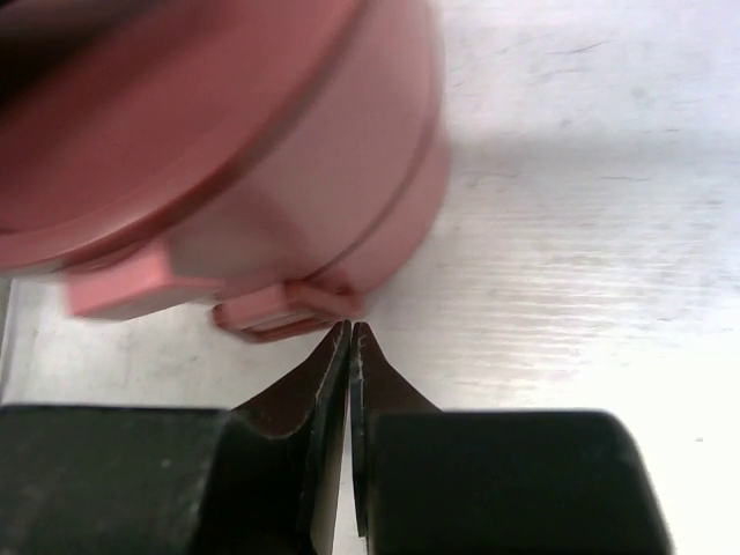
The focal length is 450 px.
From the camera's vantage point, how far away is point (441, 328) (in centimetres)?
19.3

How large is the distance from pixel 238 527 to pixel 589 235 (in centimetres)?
18.5

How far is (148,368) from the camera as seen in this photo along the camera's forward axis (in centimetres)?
22.0

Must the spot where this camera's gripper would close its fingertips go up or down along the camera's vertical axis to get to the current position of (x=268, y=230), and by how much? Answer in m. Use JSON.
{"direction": "up", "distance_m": 0.028}

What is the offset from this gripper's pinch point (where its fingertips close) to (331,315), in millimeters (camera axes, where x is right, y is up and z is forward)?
(-7, 6, 4)

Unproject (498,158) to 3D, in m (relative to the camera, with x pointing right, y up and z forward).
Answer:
(0.056, 0.055, 0.198)

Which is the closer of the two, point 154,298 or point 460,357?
point 154,298

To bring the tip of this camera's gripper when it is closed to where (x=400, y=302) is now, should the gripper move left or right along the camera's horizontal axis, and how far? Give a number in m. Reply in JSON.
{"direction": "right", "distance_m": 0.019}

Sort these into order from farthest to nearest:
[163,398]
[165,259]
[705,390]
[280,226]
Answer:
[163,398] → [705,390] → [280,226] → [165,259]

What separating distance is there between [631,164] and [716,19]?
2.76 inches

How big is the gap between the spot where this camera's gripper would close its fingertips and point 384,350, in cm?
5.0

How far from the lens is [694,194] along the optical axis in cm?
17.9

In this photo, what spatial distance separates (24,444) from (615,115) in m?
0.220

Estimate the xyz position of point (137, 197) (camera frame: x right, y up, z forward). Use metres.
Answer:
(-0.036, 0.013, 0.069)

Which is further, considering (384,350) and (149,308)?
(384,350)

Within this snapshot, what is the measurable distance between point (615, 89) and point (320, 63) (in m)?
0.174

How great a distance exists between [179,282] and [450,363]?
13.3cm

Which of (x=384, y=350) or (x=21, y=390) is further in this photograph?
(x=21, y=390)

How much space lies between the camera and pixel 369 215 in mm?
127

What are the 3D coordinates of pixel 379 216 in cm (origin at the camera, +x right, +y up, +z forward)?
(0.3, 2.0, 13.3)

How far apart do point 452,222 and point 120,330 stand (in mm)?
172

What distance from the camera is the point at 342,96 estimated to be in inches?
3.19

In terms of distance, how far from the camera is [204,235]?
0.265ft

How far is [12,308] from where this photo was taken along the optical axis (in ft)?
0.798

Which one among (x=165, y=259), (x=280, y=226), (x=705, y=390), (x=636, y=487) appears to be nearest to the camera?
(x=636, y=487)

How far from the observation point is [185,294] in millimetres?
87

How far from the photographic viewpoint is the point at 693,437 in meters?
0.167
